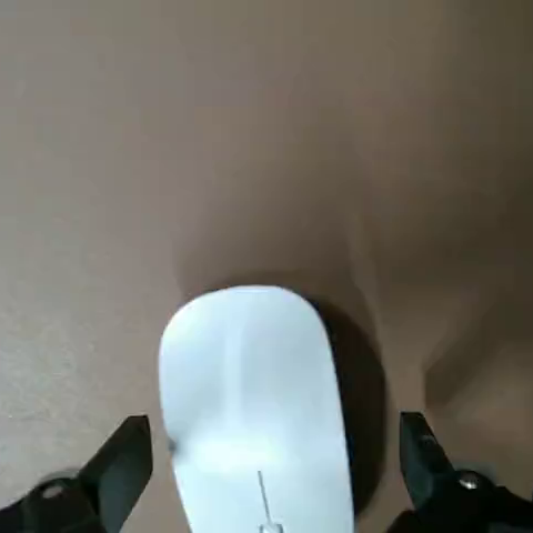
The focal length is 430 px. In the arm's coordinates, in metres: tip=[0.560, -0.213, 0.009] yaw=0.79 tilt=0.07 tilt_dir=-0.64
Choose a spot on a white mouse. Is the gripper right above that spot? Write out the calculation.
White mouse: at (250, 400)
Going straight down, the gripper lands at: (278, 418)
Gap right in the picture ≈ -0.008 m
Gap up in the picture ≈ 0.016 m
Picture right, in the arm's axes = (cos(yaw), sin(yaw)) = (cos(0.79), sin(0.79)) = (0.704, 0.710)
Picture up, in the arm's axes = (-sin(yaw), cos(yaw)) = (-0.710, 0.704)
Move = gap right · picture right + gap up · picture up = -0.008 · (0.704, 0.710) + 0.016 · (-0.710, 0.704) = (-0.017, 0.006) m
Goal = tip + move = (0.560, -0.213) + (-0.017, 0.006) = (0.543, -0.207) m
Distance to move = √((-0.017)² + 0.006²) = 0.018 m
Lined up (within 0.02 m)? 0.018 < 0.02, so yes
